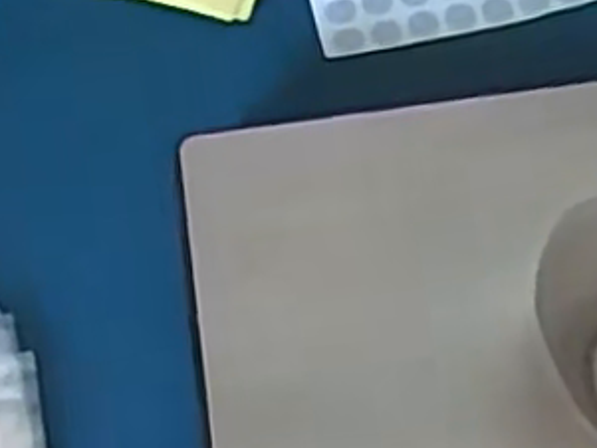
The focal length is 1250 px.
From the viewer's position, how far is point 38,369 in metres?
0.35

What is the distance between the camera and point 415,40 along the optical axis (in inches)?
15.38

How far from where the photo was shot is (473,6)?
15.51 inches

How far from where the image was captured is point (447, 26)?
392mm

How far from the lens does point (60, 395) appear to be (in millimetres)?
346

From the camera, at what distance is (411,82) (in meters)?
0.39

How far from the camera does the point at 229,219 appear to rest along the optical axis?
334 mm

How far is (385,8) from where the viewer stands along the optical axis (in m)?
0.40

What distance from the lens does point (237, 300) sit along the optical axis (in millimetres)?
325
